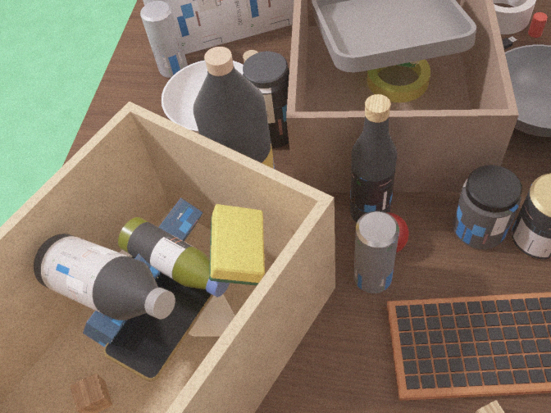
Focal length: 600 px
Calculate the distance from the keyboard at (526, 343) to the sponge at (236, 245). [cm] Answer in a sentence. The straight-line distance between the keyboard at (526, 343) and the sponge at (236, 245) is 39.0 cm.
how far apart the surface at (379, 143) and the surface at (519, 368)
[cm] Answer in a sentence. The direct distance between the surface at (379, 143) and the surface at (519, 368) works out to 32.9 cm.
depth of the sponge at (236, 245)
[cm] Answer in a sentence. The image puts the sponge at (236, 245) at a depth of 68.0 cm.
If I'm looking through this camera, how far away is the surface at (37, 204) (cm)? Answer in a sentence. The distance between the lens and the surface at (37, 204) is 68.6 cm.
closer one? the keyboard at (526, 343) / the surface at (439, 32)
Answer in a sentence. In the depth comparison of the keyboard at (526, 343) and the surface at (439, 32), the closer one is the keyboard at (526, 343).
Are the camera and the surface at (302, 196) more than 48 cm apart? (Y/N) Y.
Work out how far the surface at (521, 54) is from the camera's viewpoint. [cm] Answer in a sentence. The z-distance from the camera to the surface at (521, 54) is 99.2 cm.
